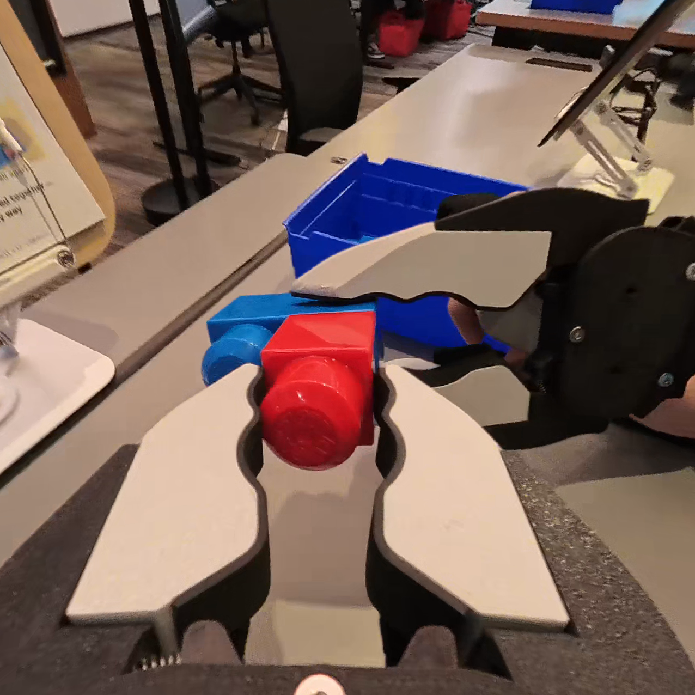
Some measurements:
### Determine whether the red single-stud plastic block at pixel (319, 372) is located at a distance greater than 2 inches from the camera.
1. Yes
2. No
1

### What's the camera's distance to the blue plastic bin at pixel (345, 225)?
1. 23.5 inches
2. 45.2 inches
1

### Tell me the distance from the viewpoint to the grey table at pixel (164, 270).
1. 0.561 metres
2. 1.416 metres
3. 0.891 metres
1

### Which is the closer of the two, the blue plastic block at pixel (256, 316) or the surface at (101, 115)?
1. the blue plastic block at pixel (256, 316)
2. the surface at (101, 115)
1

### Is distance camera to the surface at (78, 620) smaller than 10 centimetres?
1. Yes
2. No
1

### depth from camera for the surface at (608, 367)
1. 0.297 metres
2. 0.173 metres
2

